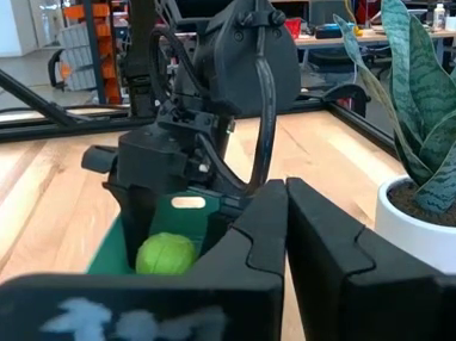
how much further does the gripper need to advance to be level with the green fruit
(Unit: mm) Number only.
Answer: 162
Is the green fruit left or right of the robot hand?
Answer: left
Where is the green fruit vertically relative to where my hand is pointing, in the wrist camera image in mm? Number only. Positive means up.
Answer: -147
